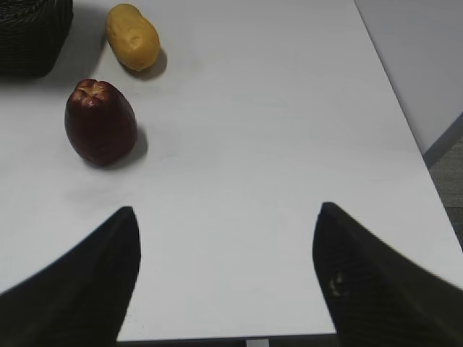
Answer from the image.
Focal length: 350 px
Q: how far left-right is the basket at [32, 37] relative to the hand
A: Lining my fingers up with the basket at [32, 37] takes a sideways move of 22.2 cm to the left.
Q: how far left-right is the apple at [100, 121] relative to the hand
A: Lining my fingers up with the apple at [100, 121] takes a sideways move of 11.7 cm to the left.
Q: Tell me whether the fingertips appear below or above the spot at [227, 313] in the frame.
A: The fingertips appear above the spot at [227, 313] in the frame.
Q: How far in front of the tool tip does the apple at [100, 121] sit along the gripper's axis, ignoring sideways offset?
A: The apple at [100, 121] lies ahead of the gripper tips, along the gripper axis, by 22.4 cm.
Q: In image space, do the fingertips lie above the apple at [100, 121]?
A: No.
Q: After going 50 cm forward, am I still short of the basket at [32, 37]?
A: No.
